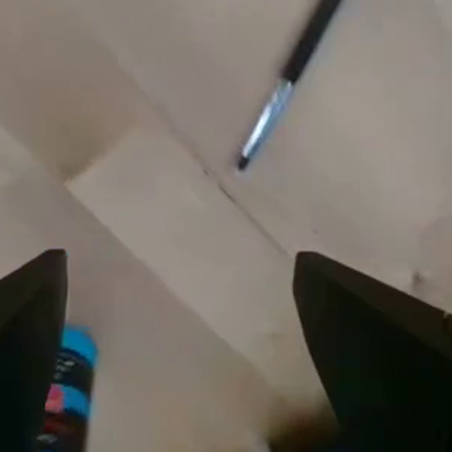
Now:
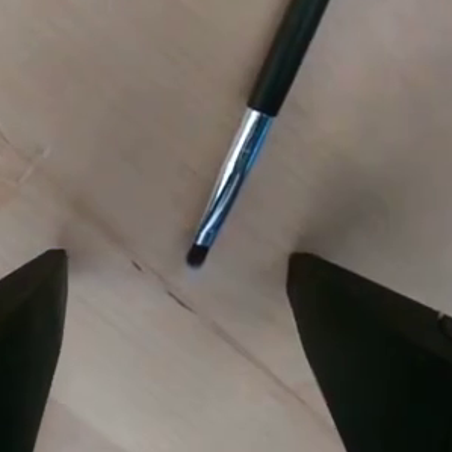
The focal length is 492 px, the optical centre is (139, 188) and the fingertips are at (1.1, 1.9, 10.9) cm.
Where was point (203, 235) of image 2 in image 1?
[248, 151]
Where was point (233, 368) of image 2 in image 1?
[251, 239]
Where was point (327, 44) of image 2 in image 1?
[325, 47]
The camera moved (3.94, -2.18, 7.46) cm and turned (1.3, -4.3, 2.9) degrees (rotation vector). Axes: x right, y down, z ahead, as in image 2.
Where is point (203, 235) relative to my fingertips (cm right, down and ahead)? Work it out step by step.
Same point in image 1: (248, 151)
Lens distortion: small
Corrected for the turn = (248, 151) rotated by (-1.3, 4.3, -2.9) degrees = (285, 155)
Parallax in x = 285 - 203 = 82 px
Pixels from centre = 285 - 139 = 146 px
Depth = (focal length * move right - pixels from centre * move ahead) / parallax = (492 * 3.94 - 146 * 7.46) / 82 = (1938.48 - 1089.16) / 82 = 849.32 / 82 = 10.4 cm
Right of the camera = (x - centre x) * depth / focal length = (203 - 139) * 10.4 / 492 = 1.4 cm
Down from the camera = (y - centre y) * depth / focal length = (235 - 188) * 10.4 / 492 = 1.0 cm
Offset = (right, down, depth) - fingertips = (1.4, 1.0, 10.4) - (1.1, 1.9, 10.9) = (0.3, -0.9, -0.5) cm
Between the fingers? yes
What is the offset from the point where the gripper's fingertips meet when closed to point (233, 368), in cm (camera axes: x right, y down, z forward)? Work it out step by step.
Same point in image 1: (251, 239)
Lens distortion: small
Corrected for the turn = (251, 239) rotated by (-1.3, 4.3, -2.9) degrees = (294, 245)
Parallax in y = 245 - 368 = -123 px
Pixels from centre = 245 - 188 = 57 px
Depth = (focal length * move down - pixels from centre * move ahead) / parallax = (492 * (-2.18) - 57 * 7.46) / (-123) = (-1072.56 - 425.22) / (-123) = -1497.78 / (-123) = 12.2 cm
Right of the camera = (x - centre x) * depth / focal length = (233 - 139) * 12.2 / 492 = 2.3 cm
Down from the camera = (y - centre y) * depth / focal length = (368 - 188) * 12.2 / 492 = 4.5 cm
Offset = (right, down, depth) - fingertips = (2.3, 4.5, 12.2) - (1.1, 1.9, 10.9) = (1.2, 2.6, 1.3) cm
Between the fingers? no
